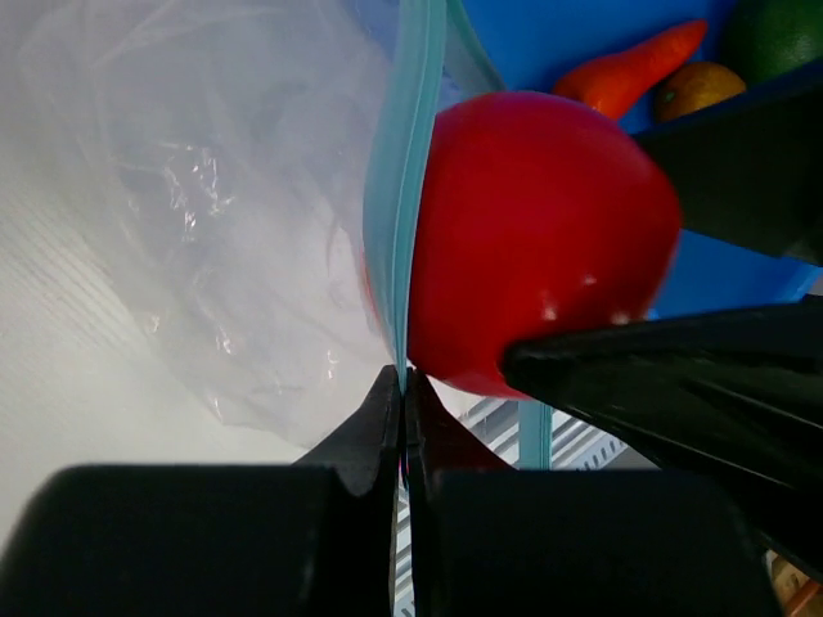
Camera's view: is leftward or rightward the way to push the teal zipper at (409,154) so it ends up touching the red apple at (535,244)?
rightward
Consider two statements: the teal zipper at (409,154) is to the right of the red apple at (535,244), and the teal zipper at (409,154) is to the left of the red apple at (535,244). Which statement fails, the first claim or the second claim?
the first claim
